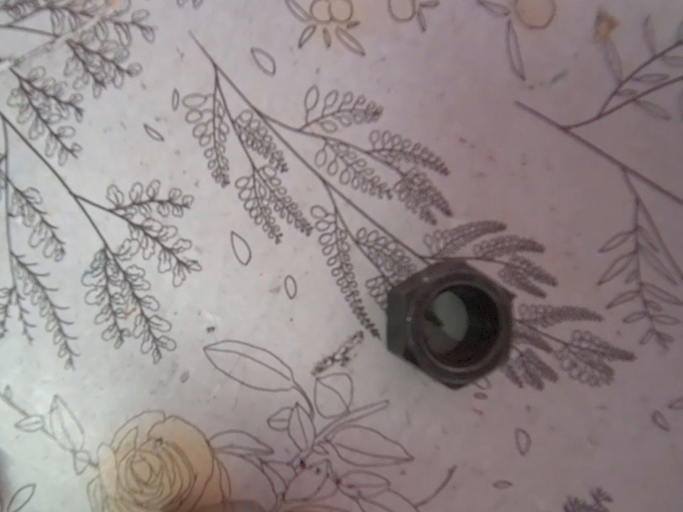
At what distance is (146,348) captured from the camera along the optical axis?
0.09m

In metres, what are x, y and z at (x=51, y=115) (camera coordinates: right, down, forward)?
(-0.061, -0.028, 0.086)

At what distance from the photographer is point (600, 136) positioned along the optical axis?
0.368 ft

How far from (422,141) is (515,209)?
24 mm

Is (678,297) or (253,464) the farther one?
(678,297)

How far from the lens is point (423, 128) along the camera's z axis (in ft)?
0.34

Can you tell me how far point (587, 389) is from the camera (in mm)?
109

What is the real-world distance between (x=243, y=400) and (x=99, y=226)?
47 mm

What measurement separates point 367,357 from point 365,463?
0.071 feet

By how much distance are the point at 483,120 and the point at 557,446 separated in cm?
6.8

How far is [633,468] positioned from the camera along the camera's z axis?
0.364ft

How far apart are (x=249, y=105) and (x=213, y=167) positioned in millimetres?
14

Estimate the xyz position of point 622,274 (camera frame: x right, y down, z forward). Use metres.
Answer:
(0.058, 0.005, 0.112)

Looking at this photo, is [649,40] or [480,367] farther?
[649,40]

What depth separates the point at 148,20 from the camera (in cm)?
9.2

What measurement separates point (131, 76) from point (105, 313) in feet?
0.16

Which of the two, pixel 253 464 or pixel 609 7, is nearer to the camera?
pixel 253 464

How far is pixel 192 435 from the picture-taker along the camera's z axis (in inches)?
3.53

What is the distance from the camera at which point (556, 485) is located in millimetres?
107

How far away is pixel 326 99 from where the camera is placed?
10.0 centimetres

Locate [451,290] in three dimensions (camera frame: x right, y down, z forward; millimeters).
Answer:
(20, 7, 94)
